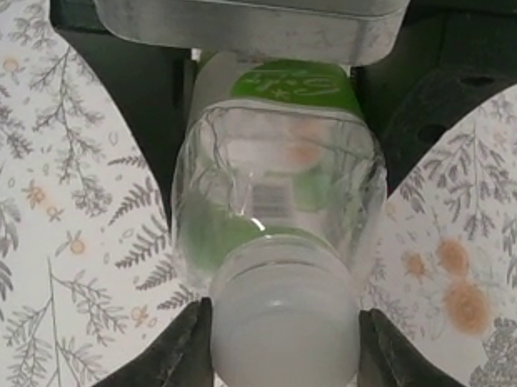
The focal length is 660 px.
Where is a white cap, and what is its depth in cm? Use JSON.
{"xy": [284, 297], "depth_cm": 13.3}
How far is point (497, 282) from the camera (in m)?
0.530
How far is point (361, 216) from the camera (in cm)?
17.5
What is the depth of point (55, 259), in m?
0.405
